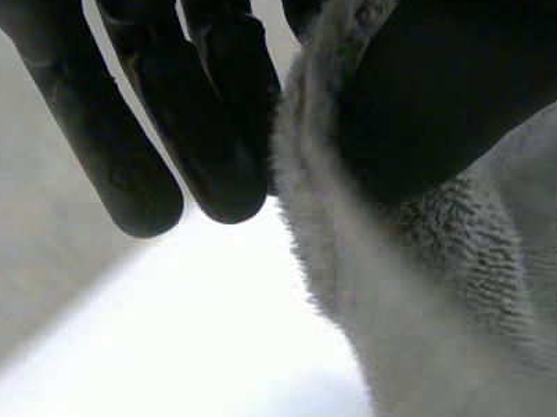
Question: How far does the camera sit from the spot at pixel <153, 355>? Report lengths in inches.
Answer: 20.7

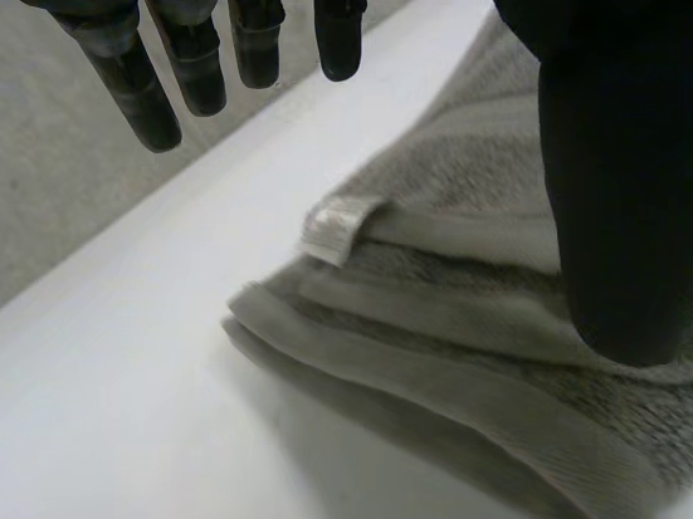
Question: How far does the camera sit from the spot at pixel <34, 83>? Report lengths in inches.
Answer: 21.9

